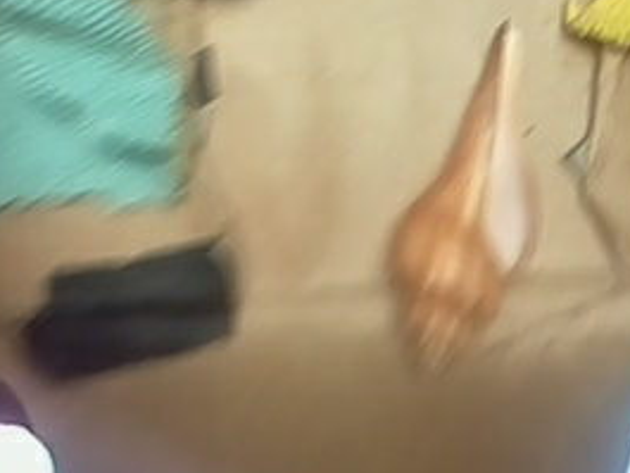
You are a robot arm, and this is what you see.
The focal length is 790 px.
The estimated depth of the shell seen at (467, 222) from the camera is 0.186 metres.
The vector from point (481, 143) to the shell seen at (467, 222) has a length of 0.021 metres.
The estimated depth of point (46, 248) from the camera is 0.195 metres.
